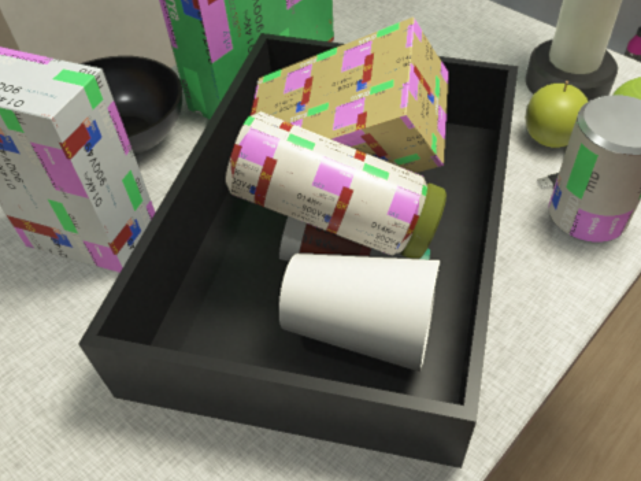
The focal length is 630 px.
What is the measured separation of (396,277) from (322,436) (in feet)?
0.407

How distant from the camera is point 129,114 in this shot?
2.283ft

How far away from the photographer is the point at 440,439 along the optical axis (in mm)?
394

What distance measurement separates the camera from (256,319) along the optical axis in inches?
20.10

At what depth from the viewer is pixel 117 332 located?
44.8 cm

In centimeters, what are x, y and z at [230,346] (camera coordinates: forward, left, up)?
(49.6, 7.0, -8.4)

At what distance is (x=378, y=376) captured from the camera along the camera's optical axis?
46.9 centimetres

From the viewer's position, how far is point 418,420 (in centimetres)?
38.1

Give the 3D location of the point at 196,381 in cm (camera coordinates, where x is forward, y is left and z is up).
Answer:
(41.8, 8.1, -9.4)

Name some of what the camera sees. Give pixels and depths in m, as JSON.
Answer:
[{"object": "cup", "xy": [362, 304], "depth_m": 0.428}, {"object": "box", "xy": [48, 151], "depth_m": 0.460}, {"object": "can", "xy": [607, 166], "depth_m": 0.483}, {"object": "jar", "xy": [334, 187], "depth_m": 0.436}]

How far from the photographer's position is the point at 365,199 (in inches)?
17.16

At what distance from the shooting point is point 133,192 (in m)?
0.537
